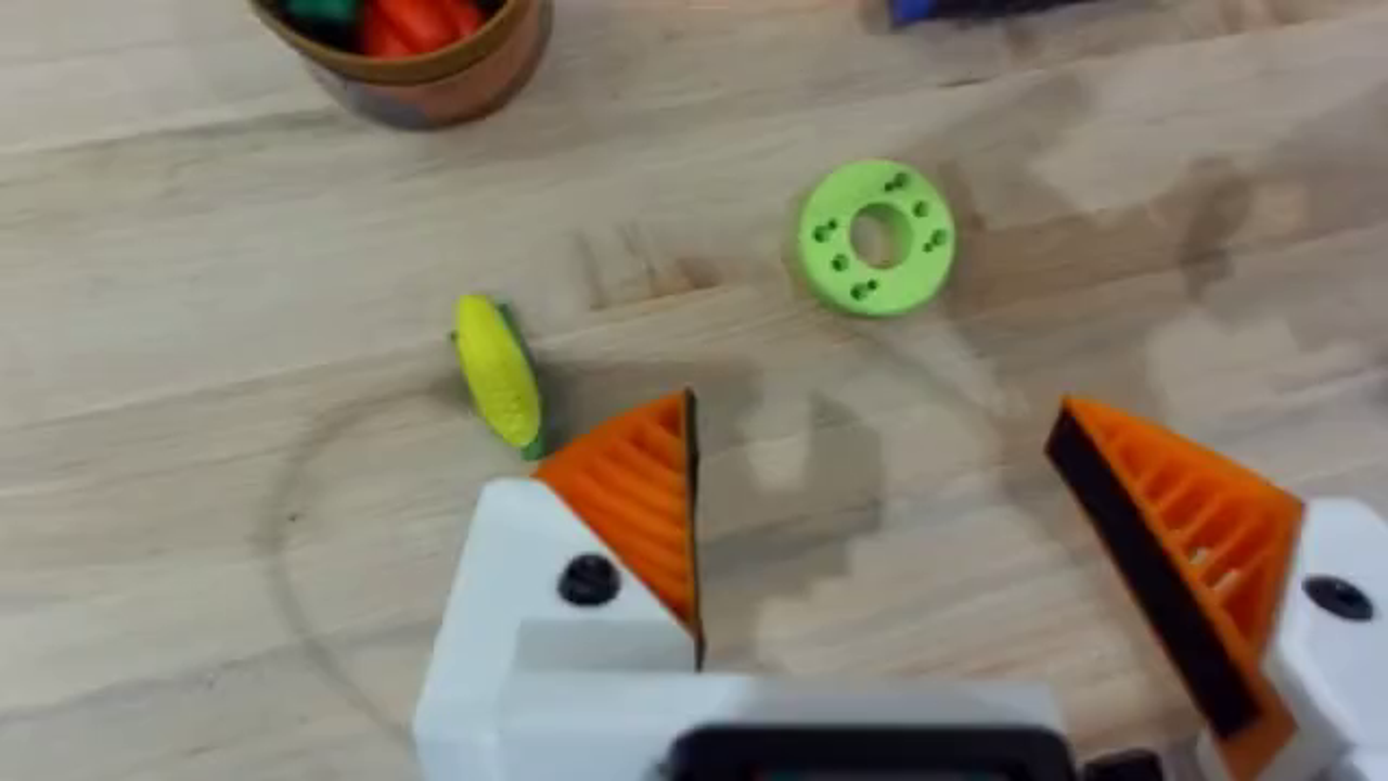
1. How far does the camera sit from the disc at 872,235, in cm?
around 45.9 cm
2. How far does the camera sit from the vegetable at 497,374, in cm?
around 40.0 cm
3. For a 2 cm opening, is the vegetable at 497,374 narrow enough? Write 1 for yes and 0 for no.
0
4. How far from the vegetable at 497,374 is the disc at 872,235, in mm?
around 228 mm
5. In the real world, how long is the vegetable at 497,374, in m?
around 0.088 m
